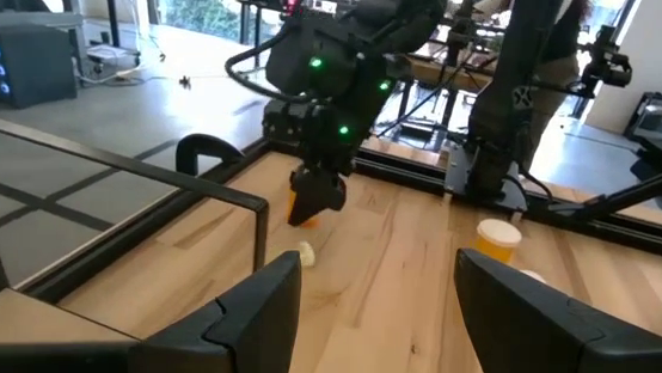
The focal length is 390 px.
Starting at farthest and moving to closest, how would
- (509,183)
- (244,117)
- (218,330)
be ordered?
(244,117)
(509,183)
(218,330)

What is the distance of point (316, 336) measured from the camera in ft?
1.112

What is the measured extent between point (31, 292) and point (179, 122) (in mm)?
2777

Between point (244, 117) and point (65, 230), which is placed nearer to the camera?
point (65, 230)

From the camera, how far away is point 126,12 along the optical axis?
13.201 ft

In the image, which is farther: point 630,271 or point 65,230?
point 65,230

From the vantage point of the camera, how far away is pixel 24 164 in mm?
2148

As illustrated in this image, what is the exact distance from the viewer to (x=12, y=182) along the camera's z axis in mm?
1987

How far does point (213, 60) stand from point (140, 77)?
0.888 meters

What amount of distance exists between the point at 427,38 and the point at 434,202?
0.281 metres

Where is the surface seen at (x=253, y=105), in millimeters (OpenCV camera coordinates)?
(-677, -709, 3462)

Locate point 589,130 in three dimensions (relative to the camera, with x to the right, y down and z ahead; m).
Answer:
(2.820, -0.606, 4.124)

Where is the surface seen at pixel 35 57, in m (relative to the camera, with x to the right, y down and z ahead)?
(-2.043, -0.886, 2.741)

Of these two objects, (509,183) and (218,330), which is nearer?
(218,330)

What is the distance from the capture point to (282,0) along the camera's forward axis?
3539 mm

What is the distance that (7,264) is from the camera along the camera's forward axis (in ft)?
4.962

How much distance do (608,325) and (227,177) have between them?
1.769 ft

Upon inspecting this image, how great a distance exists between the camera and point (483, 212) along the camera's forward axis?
0.590 metres

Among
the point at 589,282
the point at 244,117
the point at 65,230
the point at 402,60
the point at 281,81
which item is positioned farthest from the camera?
the point at 244,117

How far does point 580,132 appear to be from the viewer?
4031mm

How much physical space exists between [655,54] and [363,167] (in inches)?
170.07

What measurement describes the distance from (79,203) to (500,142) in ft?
6.630

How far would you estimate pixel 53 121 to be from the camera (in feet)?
8.628
